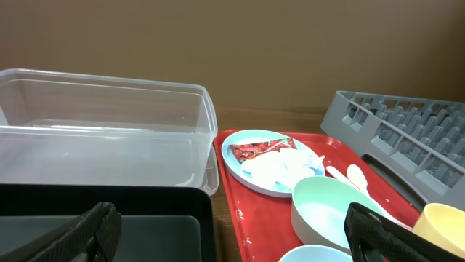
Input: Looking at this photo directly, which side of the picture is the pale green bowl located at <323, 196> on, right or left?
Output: right
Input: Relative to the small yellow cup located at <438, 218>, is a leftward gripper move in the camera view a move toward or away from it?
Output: away from
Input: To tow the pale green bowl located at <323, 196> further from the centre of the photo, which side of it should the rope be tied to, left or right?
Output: right
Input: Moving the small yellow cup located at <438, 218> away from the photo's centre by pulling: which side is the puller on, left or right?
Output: right
